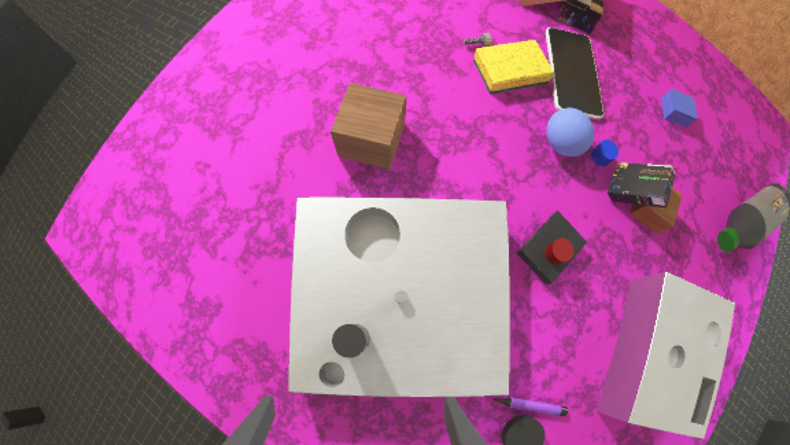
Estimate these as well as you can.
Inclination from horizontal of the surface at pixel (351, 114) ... 0 deg
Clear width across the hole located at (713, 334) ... 29 millimeters
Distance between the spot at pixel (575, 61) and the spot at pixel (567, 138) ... 158 millimeters
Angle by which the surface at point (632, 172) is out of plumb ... 39 deg
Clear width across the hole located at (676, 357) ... 25 millimeters
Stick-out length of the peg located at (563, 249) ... 20 millimeters
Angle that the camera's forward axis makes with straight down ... 15 deg
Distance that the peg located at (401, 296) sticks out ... 12 millimeters
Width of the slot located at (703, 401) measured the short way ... 24 millimeters
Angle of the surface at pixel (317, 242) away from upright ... 90 deg
